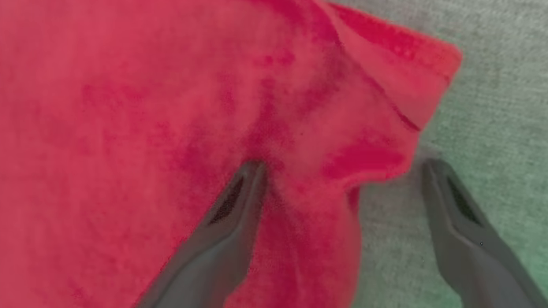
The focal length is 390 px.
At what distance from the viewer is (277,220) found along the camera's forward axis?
0.105 meters

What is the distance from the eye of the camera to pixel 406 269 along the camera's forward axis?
10.3cm

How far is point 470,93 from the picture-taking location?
96 millimetres

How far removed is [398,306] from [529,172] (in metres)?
0.049

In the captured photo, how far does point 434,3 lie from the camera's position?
0.319 feet

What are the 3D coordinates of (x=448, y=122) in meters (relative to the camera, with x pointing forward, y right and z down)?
(0.098, 0.046, -0.008)

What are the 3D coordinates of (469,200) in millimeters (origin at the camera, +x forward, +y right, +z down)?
(83, 43, 11)

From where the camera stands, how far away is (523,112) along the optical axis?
92mm

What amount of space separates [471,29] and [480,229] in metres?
0.053

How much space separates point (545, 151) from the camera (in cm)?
9.1

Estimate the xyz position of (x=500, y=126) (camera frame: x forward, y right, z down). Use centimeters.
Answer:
(9.4, 5.8, -0.7)

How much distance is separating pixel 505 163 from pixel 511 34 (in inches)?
1.35

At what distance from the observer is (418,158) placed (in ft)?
0.333

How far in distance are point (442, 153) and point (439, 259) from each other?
2.7 cm

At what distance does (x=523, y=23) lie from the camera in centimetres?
9.2

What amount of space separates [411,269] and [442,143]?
3.4 centimetres

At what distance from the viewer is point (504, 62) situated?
93 mm

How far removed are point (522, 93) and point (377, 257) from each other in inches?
2.27
